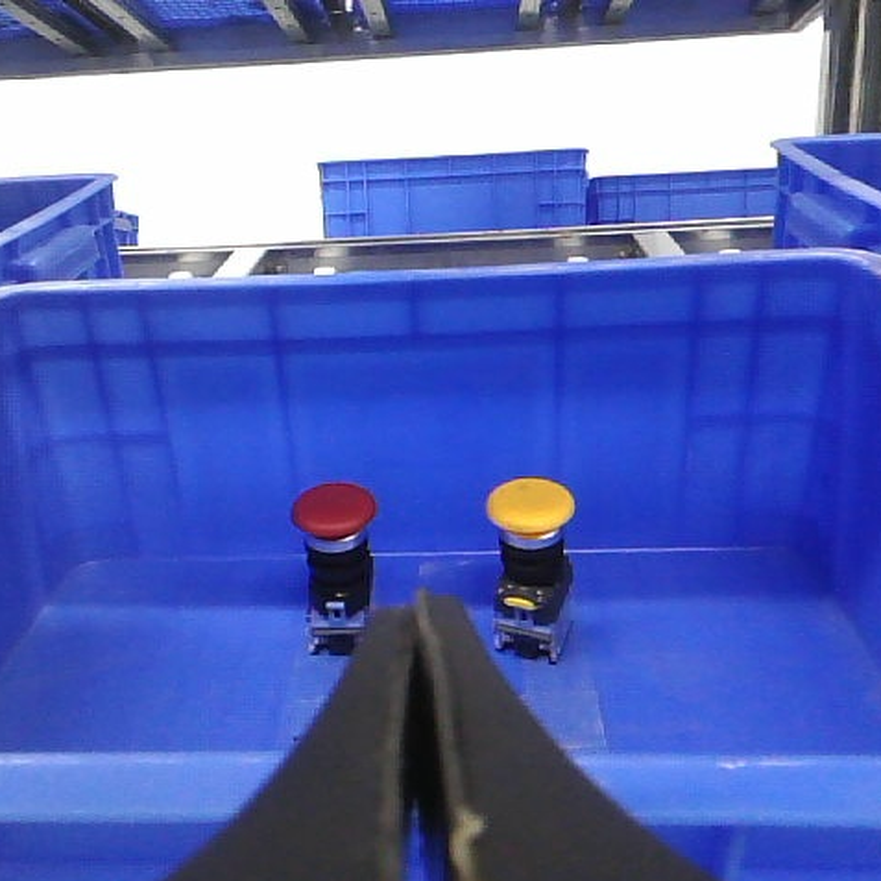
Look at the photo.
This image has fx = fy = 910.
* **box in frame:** Yes.
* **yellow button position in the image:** <531, 503>
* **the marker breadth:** Marker not found.
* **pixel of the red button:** <333, 512>
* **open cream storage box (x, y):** Can't see any open cream storage box.
